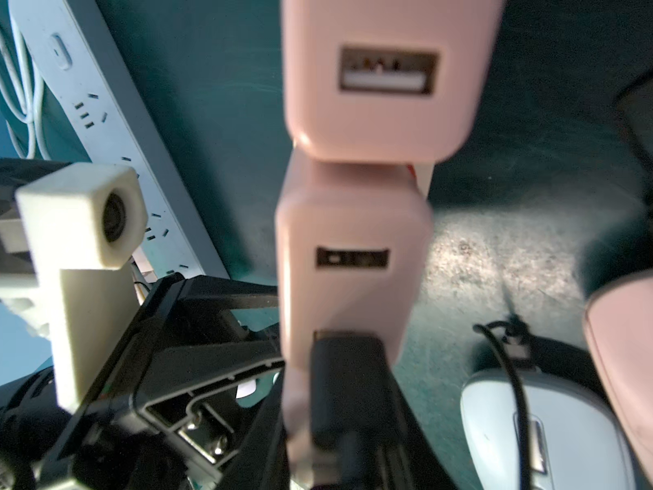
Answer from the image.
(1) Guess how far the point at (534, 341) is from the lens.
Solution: 0.12 meters.
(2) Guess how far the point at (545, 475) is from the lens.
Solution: 0.13 meters.
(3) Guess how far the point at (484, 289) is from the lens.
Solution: 0.12 meters.
